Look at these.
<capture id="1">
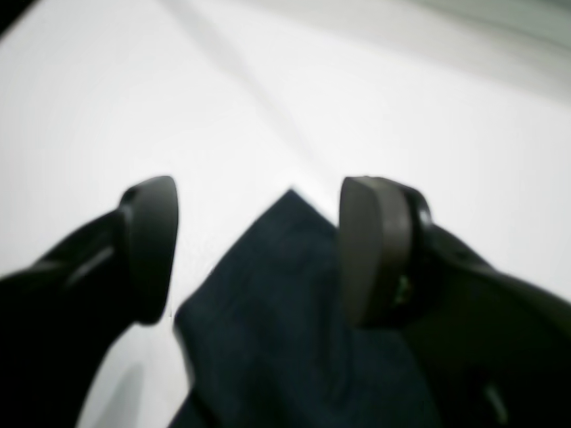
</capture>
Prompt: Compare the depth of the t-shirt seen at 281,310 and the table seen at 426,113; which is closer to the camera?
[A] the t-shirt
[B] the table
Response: A

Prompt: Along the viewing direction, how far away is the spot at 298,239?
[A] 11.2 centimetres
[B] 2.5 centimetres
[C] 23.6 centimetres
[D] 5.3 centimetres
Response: C

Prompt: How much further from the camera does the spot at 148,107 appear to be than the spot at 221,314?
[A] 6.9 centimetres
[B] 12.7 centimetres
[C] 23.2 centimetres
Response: A

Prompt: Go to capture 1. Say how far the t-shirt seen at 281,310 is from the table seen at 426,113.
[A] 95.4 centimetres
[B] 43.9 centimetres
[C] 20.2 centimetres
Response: C

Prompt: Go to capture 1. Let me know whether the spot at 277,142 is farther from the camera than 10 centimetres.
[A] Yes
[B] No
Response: A

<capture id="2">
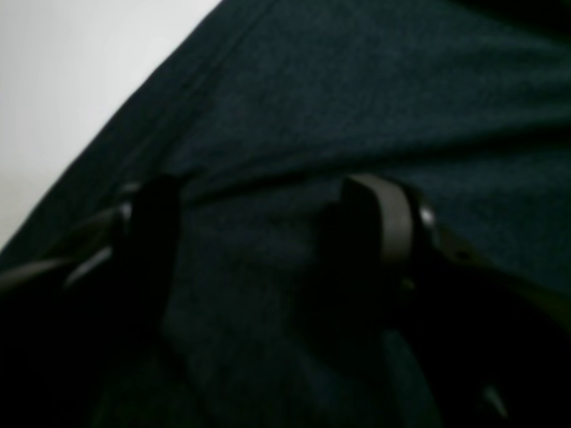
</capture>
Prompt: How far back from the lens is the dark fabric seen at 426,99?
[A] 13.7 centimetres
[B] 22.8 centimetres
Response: A

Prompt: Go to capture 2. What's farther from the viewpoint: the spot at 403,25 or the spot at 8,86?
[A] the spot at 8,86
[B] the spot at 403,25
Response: B

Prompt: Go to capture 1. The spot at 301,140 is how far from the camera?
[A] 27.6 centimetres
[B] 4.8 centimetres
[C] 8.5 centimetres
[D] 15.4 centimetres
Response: A

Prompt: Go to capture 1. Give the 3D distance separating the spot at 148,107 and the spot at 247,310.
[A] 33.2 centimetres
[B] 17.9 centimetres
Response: B

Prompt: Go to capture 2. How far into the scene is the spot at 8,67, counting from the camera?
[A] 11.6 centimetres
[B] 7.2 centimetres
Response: A

